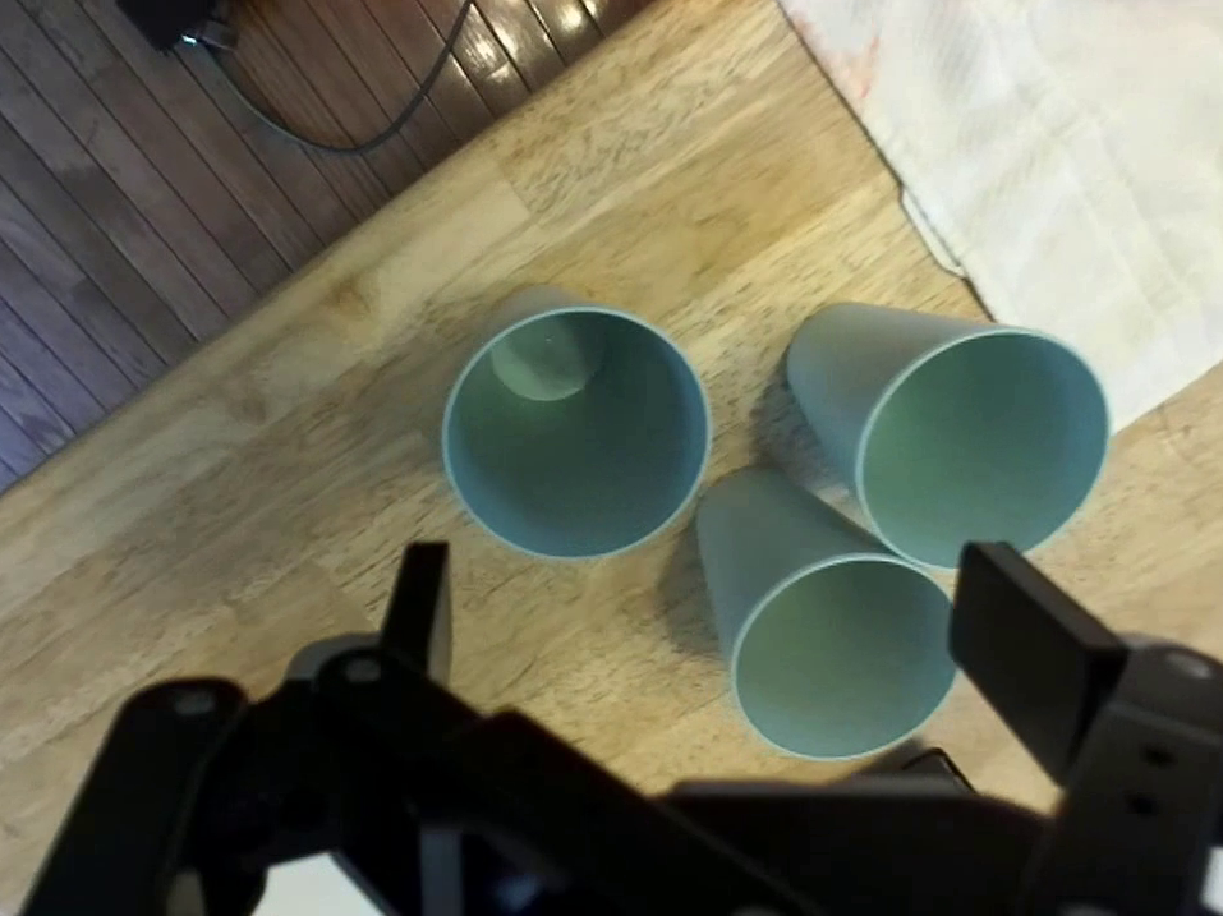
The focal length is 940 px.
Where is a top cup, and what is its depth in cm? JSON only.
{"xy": [952, 403], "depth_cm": 39.2}
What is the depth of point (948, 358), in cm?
39.0
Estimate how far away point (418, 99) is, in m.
1.25
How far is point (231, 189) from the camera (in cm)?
128.0
